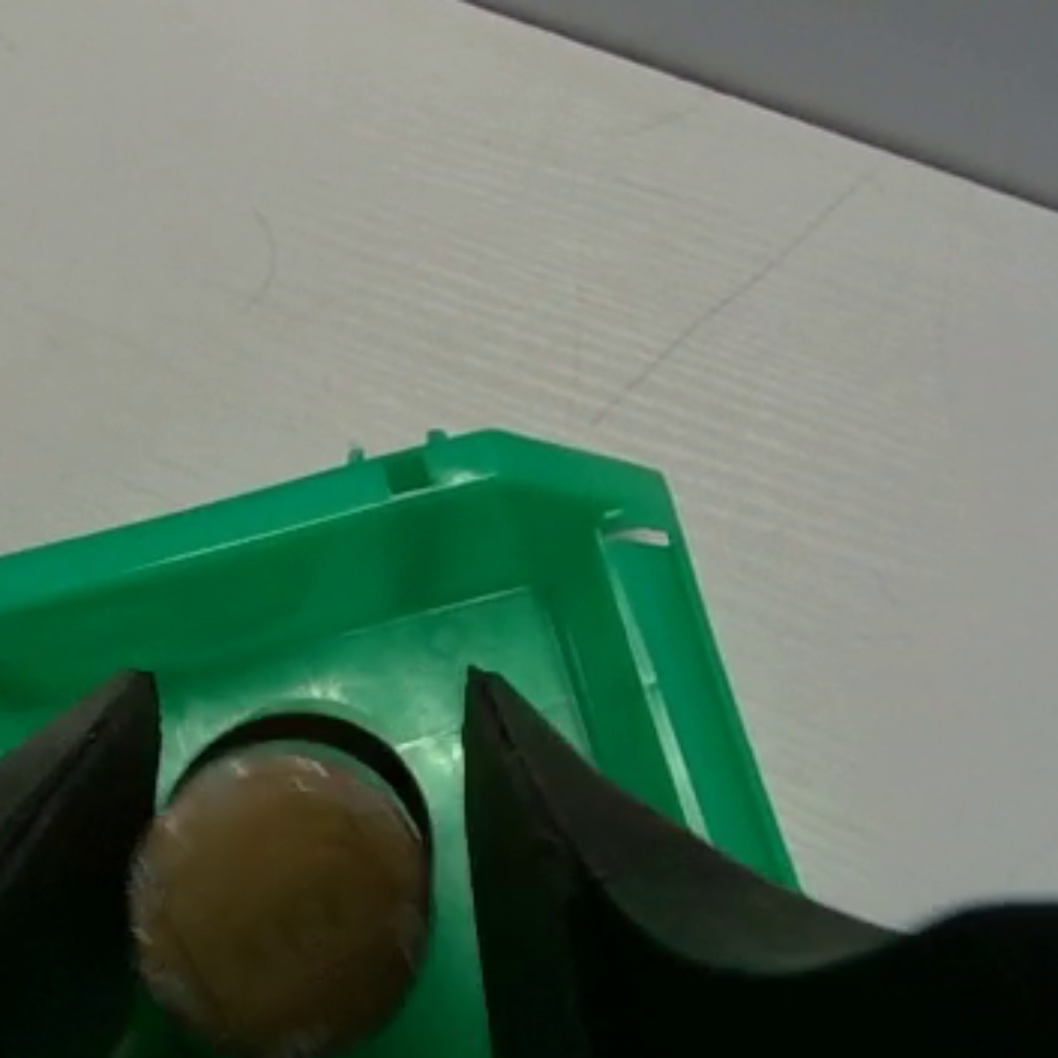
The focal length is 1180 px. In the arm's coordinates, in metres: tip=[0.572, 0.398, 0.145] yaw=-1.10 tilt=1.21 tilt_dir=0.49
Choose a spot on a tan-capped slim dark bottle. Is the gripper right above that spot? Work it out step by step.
Tan-capped slim dark bottle: at (283, 897)
Going straight down, the gripper lands at: (350, 807)
Offset right in the image: about 0.001 m
Offset up in the image: about -0.026 m
Image right, in the arm's axes = (cos(yaw), sin(yaw)) = (cos(-1.10), sin(-1.10)) = (0.454, -0.891)
Image up, in the arm's axes = (-sin(yaw), cos(yaw)) = (0.891, 0.454)
Move = offset right * image right + offset up * image up = 0.001 * (0.454, -0.891) + (-0.026) * (0.891, 0.454) = (-0.023, -0.013) m
New position = tip + move = (0.572, 0.398) + (-0.023, -0.013) = (0.549, 0.385) m
Distance to move = sqrt((-0.023)^2 + (-0.013)^2) = 0.026 m
Lined up (within 0.02 m)? 0.026 >= 0.02, so no
